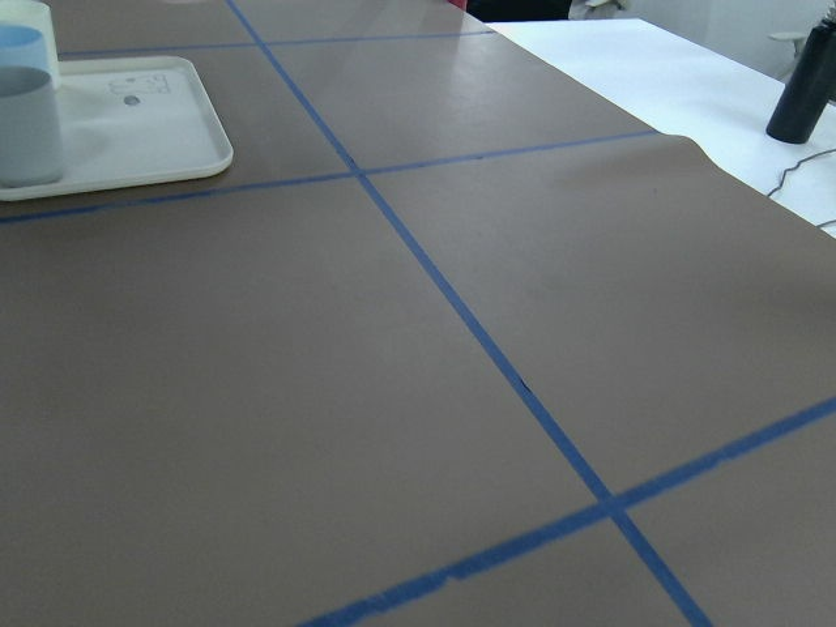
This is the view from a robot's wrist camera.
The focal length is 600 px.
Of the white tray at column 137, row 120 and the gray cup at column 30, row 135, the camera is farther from the white tray.
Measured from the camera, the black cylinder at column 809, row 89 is 99.0 cm away.
